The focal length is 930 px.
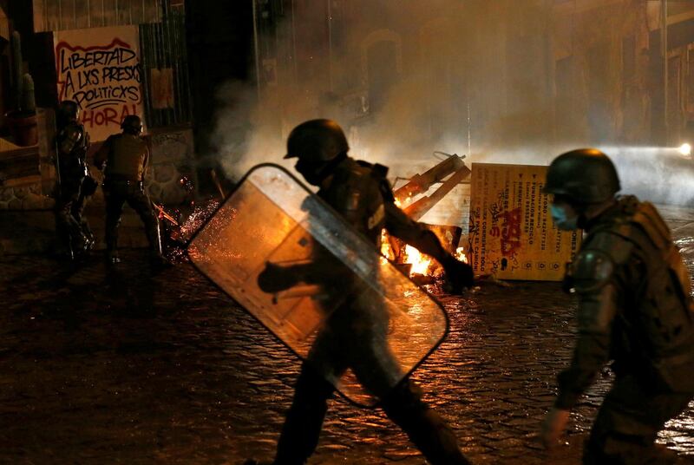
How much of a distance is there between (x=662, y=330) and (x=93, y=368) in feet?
15.2

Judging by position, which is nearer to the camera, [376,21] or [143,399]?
[143,399]

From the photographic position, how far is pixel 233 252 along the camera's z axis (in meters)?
4.10

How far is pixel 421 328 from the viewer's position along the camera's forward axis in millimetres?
4117

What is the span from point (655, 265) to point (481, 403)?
8.94 ft

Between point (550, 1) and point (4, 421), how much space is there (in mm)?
18654

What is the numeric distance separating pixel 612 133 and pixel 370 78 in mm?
6832

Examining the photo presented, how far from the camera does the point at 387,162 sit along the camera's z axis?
731 inches

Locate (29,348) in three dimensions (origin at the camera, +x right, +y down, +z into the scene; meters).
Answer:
(-2.53, 0.92, 7.43)

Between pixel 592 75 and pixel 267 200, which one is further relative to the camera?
pixel 592 75

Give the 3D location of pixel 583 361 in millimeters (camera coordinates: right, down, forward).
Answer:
(834, 454, 3285)

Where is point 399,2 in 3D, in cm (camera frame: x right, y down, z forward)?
(116, -509, 2056)

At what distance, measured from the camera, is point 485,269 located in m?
9.98

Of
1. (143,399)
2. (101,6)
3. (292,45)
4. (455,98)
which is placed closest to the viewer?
(143,399)

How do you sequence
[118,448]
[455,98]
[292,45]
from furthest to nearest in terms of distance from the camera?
[455,98]
[292,45]
[118,448]

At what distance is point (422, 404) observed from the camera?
13.4 feet

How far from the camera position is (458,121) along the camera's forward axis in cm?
2212

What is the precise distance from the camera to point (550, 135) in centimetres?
2167

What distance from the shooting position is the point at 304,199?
3926 mm

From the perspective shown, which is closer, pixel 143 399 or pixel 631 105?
pixel 143 399

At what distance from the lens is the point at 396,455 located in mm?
5016

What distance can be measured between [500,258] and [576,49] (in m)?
14.1

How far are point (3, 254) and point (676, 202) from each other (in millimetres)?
11839
